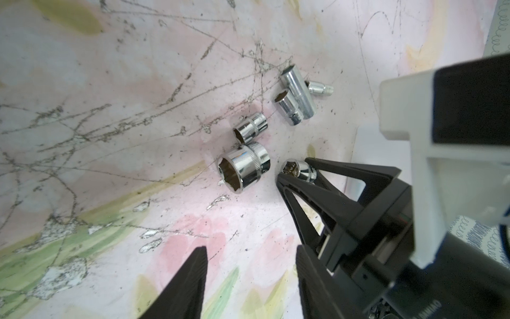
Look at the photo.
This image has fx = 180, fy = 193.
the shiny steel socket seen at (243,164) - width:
29 mm
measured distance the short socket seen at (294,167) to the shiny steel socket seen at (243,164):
75 mm
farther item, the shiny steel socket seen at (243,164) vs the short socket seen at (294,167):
the short socket
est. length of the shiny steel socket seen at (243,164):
41 mm
